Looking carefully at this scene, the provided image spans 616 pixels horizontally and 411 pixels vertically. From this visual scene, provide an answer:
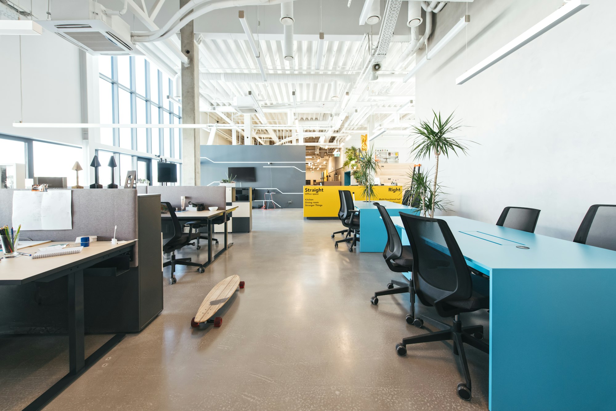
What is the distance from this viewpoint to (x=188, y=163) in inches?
260

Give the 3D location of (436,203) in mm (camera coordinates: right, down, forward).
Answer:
(1708, -29, 3738)

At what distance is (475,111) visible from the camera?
15.8 feet

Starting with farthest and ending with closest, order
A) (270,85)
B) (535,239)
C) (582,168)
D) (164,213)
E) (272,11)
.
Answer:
(270,85) → (272,11) → (164,213) → (582,168) → (535,239)

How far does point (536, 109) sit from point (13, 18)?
7.30m

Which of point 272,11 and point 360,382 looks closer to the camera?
point 360,382

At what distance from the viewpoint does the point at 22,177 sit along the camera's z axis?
108 inches

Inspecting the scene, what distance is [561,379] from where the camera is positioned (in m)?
1.40

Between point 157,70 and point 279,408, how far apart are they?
1348 centimetres

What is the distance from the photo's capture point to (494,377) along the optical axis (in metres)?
1.40

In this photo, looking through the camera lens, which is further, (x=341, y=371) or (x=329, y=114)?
(x=329, y=114)

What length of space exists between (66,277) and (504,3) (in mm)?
6170

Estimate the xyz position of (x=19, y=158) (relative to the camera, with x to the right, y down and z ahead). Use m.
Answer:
(-6.39, -1.04, 6.24)

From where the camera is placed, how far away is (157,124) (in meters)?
6.11

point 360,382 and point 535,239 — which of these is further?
point 535,239

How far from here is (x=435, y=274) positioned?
1.81m

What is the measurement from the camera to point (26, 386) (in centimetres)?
160

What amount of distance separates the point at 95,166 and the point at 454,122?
5.61 metres

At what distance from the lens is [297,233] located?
267 inches

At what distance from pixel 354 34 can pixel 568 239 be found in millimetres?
5575

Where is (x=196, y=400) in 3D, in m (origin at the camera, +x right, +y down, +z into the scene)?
(-0.60, 1.05, 1.51)

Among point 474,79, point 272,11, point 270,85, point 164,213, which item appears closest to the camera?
point 164,213

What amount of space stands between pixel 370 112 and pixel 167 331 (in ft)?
39.1
